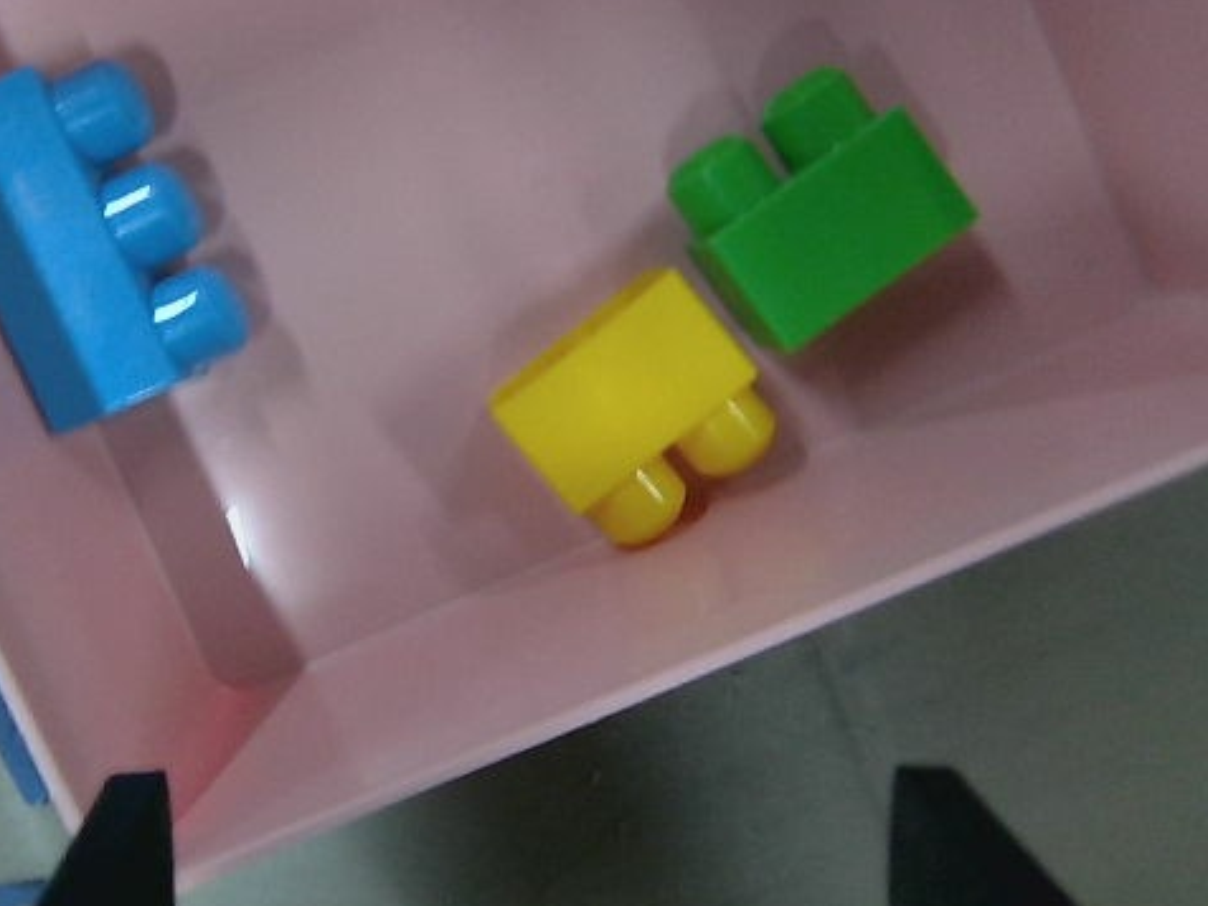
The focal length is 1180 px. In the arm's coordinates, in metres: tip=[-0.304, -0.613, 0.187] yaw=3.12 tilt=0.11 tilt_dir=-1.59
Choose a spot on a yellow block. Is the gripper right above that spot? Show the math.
Yellow block: pixel (650, 379)
Spot straight below the gripper: (493, 546)
Offset right in the image: about 0.042 m
Offset up in the image: about 0.050 m
Image right, in the arm's axes = (cos(yaw), sin(yaw)) = (cos(3.12), sin(3.12)) = (-1.000, 0.022)
Image up, in the arm's axes = (-sin(yaw), cos(yaw)) = (-0.022, -1.000)
Move = offset right * image right + offset up * image up = 0.042 * (-1.000, 0.022) + 0.050 * (-0.022, -1.000) = (-0.043, -0.049) m
Goal = tip + move = (-0.304, -0.613) + (-0.043, -0.049) = (-0.347, -0.662) m
Length of the move = sqrt((-0.043)^2 + (-0.049)^2) = 0.065 m
Lined up (within 0.02 m)? 0.065 >= 0.02, so no
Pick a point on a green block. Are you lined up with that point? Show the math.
Green block: pixel (803, 247)
Spot straight below the gripper: (493, 546)
Offset right in the image: about 0.082 m
Offset up in the image: about 0.085 m
Image right, in the arm's axes = (cos(yaw), sin(yaw)) = (cos(3.12), sin(3.12)) = (-1.000, 0.022)
Image up, in the arm's axes = (-sin(yaw), cos(yaw)) = (-0.022, -1.000)
Move = offset right * image right + offset up * image up = 0.082 * (-1.000, 0.022) + 0.085 * (-0.022, -1.000) = (-0.084, -0.083) m
Goal = tip + move = (-0.304, -0.613) + (-0.084, -0.083) = (-0.388, -0.696) m
Length of the move = sqrt((-0.084)^2 + (-0.083)^2) = 0.118 m
Lined up (within 0.02 m)? 0.118 >= 0.02, so no
